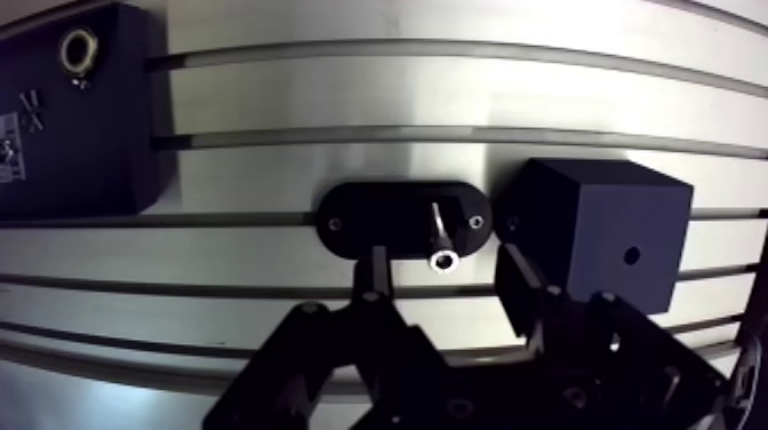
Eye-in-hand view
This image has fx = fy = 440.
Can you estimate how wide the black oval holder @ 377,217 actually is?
4.4 cm

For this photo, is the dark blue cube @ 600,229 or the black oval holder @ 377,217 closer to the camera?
The dark blue cube

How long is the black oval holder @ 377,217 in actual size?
10.3 cm

